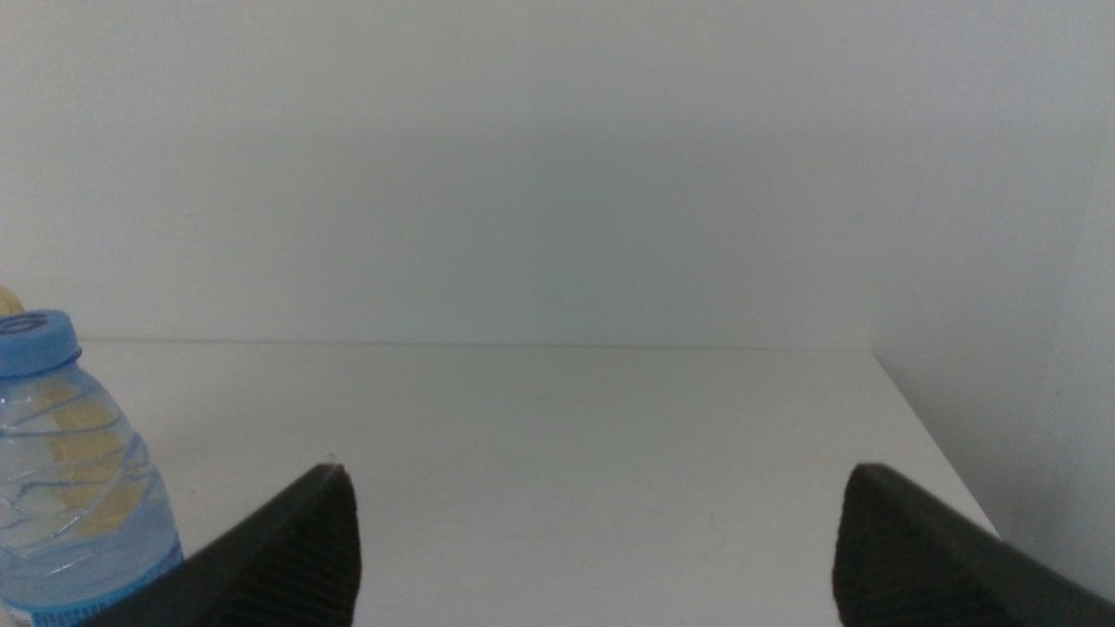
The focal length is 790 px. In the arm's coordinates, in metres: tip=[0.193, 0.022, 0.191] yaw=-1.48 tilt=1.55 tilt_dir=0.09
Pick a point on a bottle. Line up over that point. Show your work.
Bottle: at (87, 519)
Spot straight below the gripper: below the image
Error right in the image ≈ -0.169 m
Error up in the image ≈ 0.131 m
Image right, in the arm's axes = (cos(yaw), sin(yaw)) = (cos(-1.48), sin(-1.48)) = (0.091, -0.996)
Image up, in the arm's axes = (-sin(yaw), cos(yaw)) = (0.996, 0.091)
Move = error right * image right + error up * image up = -0.169 * (0.091, -0.996) + 0.131 * (0.996, 0.091) = (0.115, 0.180) m
Goal = tip + move = (0.193, 0.022) + (0.115, 0.180) = (0.308, 0.202) m
Length of the move = sqrt(0.115^2 + 0.180^2) = 0.214 m
Lined up before the move (within 0.02 m)? 0.214 >= 0.02, so no
